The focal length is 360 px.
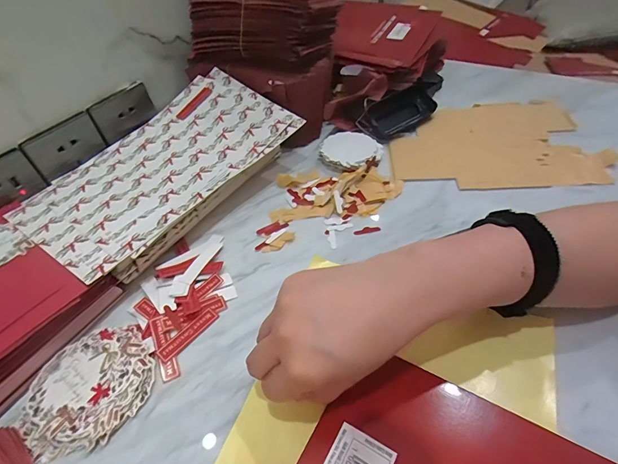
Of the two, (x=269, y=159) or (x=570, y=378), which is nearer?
(x=570, y=378)

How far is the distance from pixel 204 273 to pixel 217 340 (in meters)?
0.075

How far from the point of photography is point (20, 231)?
14.59 inches

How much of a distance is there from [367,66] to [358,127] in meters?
0.096

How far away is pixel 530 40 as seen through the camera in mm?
939

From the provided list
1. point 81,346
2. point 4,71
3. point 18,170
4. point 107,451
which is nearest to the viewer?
point 107,451

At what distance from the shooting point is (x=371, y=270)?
0.239 metres

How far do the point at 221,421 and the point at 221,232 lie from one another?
0.667ft

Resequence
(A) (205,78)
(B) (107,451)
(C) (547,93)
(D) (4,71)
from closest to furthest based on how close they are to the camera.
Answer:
(B) (107,451) < (D) (4,71) < (A) (205,78) < (C) (547,93)

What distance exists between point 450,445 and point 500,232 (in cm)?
14.8

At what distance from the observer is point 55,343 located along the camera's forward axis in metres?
0.312

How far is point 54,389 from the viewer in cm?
29.0

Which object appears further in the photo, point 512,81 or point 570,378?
point 512,81

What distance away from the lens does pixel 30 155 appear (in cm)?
41.8

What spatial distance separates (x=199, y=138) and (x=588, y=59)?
4.117ft

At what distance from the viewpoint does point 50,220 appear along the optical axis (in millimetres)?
382

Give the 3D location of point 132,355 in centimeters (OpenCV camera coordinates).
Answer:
(-14.8, 10.4, 30.6)

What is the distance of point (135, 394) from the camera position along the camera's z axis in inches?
11.36

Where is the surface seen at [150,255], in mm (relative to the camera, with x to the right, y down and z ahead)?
(-160, 24, 370)

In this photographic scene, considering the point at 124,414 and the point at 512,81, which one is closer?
the point at 124,414

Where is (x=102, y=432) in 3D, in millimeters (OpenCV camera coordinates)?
(-153, 148, 270)

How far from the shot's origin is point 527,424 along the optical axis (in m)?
0.246

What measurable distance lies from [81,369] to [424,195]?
0.379 m
